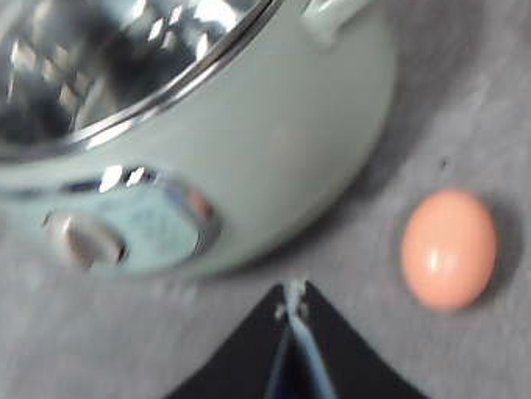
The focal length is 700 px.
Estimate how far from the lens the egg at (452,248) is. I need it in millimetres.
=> 316 millimetres
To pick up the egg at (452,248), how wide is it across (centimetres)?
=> 4.5 centimetres
